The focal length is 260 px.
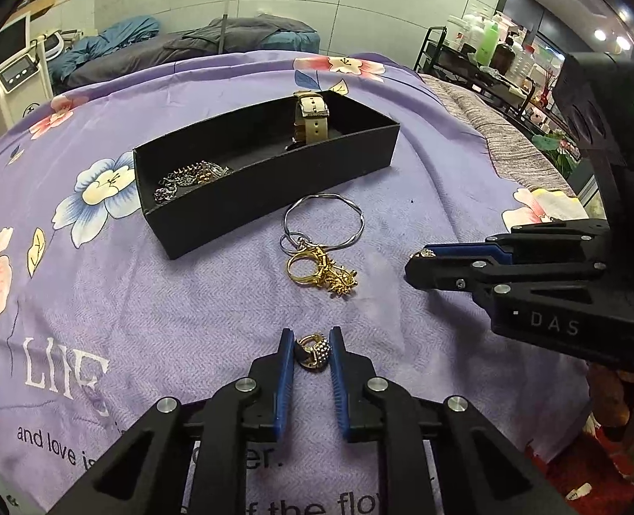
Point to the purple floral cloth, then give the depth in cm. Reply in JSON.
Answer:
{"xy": [141, 322], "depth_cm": 11.9}

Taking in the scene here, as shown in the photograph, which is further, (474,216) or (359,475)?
(474,216)

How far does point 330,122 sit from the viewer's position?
0.823ft

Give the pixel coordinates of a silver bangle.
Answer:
[323,221]

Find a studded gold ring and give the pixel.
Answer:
(313, 353)

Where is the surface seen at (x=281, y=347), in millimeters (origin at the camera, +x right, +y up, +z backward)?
(-14, -37, -102)

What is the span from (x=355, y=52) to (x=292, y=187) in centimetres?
137.3

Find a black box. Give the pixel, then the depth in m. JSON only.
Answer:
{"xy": [270, 180], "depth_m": 0.154}

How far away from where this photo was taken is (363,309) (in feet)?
0.448

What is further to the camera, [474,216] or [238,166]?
[238,166]

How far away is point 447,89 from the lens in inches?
15.77

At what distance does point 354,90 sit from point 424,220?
257 millimetres

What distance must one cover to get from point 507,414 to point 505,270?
8.5cm

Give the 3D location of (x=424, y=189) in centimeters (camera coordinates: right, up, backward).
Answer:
(8.9, 5.7, -19.9)

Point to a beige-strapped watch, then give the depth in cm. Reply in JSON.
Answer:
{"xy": [310, 117], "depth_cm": 16.6}

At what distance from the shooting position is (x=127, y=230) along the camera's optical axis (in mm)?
157

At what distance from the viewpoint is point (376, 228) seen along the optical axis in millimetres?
171

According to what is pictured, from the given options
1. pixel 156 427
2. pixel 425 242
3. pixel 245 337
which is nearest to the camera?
pixel 156 427

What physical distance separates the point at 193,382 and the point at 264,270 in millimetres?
73

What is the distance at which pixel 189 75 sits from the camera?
13.01 inches

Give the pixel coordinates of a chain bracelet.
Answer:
(189, 177)

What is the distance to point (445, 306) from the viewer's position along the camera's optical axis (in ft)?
0.455

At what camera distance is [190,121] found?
0.256 metres
